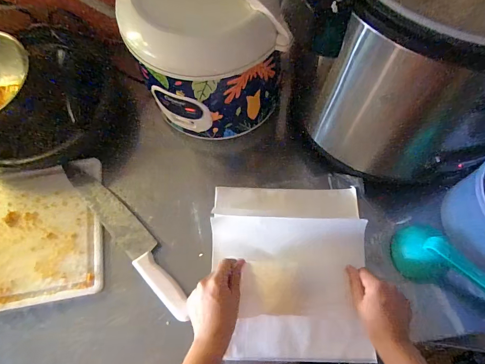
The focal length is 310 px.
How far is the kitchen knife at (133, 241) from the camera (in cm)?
53.6
